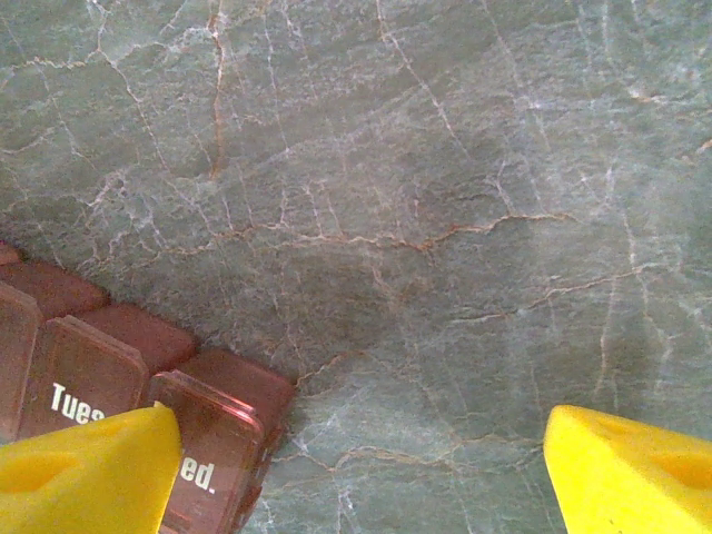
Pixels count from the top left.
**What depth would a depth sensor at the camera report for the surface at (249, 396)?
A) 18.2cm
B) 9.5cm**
B)

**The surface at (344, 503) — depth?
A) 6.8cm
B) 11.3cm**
B)

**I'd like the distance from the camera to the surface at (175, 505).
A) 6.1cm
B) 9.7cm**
B)

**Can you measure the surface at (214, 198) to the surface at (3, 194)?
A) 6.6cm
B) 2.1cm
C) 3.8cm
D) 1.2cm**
A)

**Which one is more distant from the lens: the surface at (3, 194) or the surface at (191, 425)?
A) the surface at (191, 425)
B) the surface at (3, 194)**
B)

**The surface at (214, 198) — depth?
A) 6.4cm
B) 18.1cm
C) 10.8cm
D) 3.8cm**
C)

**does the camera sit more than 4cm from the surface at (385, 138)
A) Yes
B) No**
A)

